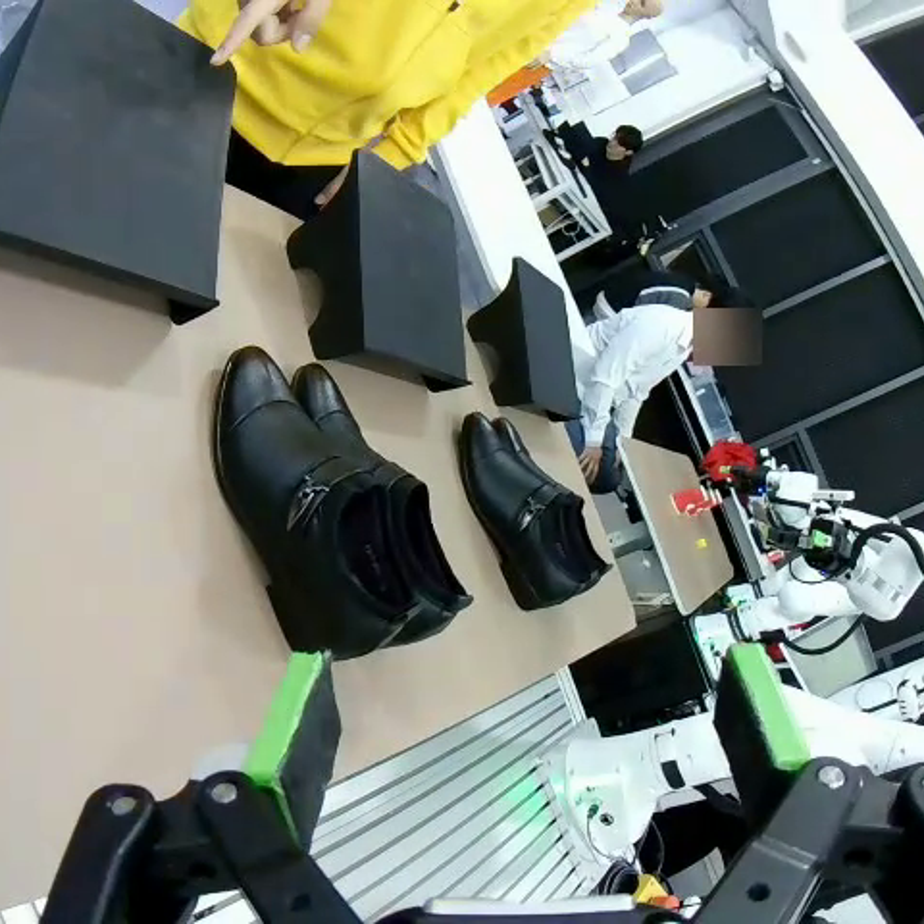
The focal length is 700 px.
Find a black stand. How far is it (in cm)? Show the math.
Pixel: (522, 326)
Edge pixels: (510, 277), (531, 408)
Span in pixels = sqrt((531 - 510)^2 + (408 - 277)^2) = 133 px
Actual span ≈ 21.5 cm
Distance = focal length * actual span / span in pixels = 700 * 21.5 / 133 = 113.2 cm
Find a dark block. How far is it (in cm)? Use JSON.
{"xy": [382, 245], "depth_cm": 71.6}
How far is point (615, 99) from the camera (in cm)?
468.8
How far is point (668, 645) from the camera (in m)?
2.071
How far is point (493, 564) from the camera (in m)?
0.856
